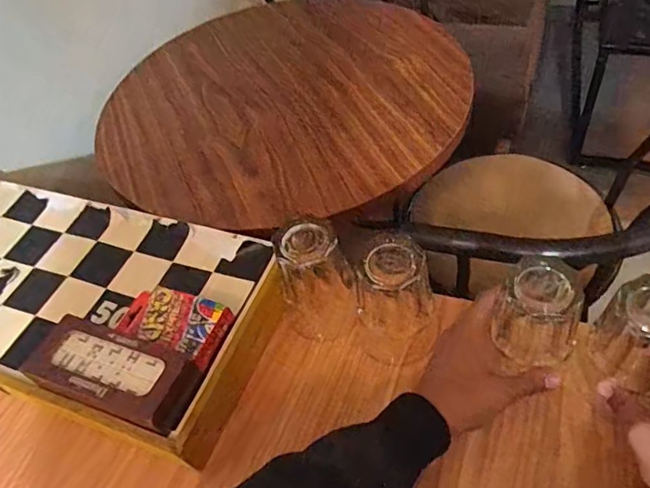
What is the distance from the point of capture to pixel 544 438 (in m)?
0.472

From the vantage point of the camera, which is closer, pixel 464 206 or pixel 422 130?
pixel 422 130

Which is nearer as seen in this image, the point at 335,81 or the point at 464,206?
the point at 335,81

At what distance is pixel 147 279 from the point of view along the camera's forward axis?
0.624 meters

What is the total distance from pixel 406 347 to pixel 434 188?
52.1 centimetres

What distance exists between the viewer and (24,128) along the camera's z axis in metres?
0.965

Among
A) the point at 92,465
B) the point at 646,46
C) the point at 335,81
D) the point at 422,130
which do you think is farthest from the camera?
the point at 646,46

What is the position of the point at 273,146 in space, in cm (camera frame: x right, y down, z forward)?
(-7.4, -14.1, 74.6)

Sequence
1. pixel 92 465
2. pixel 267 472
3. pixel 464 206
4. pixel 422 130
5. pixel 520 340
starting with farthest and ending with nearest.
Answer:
1. pixel 464 206
2. pixel 422 130
3. pixel 92 465
4. pixel 520 340
5. pixel 267 472

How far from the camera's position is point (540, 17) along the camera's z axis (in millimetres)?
2052

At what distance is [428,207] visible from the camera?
100.9cm

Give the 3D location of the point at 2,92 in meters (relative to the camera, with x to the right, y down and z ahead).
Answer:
(-0.519, -0.244, 0.852)

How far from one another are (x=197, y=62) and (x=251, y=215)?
432mm

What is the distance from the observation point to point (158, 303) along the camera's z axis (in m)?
0.560

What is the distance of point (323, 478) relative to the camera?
1.329ft

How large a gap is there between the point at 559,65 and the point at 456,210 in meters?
1.921

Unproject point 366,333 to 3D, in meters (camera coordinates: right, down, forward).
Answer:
(0.046, 0.100, 0.569)

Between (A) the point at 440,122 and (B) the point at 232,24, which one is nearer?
(A) the point at 440,122

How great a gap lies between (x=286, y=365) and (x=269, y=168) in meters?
0.286

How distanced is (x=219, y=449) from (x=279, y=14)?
0.833 m

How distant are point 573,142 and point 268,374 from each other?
5.714 feet

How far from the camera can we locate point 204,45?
38.98 inches

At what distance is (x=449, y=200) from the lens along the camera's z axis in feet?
3.328
